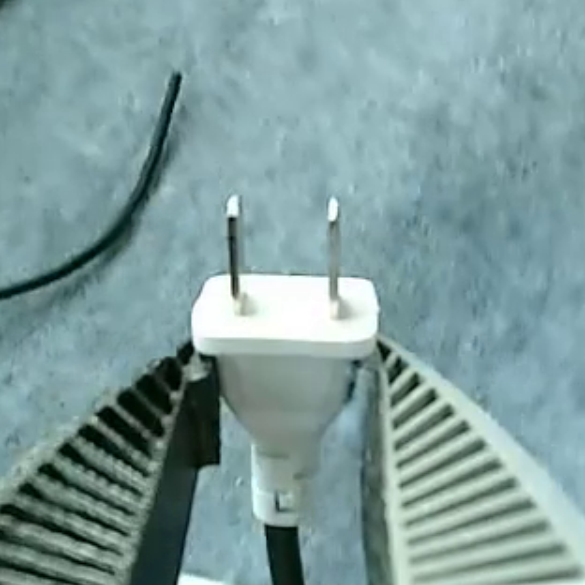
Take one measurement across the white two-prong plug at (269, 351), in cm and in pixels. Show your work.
Physical size ≈ 2.3 cm
Opposite edges: (192, 325), (347, 377)
Size in the image = √((347 − 192)² + (377 − 325)²) = 163 px
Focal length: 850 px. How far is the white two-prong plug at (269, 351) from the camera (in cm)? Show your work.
Distance = focal length × physical size ÷ size in the image = 850 × 2.3 ÷ 163 = 12.0 cm
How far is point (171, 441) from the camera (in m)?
0.105
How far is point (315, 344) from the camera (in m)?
0.119
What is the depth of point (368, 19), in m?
0.266
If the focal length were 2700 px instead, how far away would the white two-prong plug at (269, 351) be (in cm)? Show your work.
Distance = focal length × physical size ÷ size in the image = 2700 × 2.3 ÷ 163 = 38.1 cm
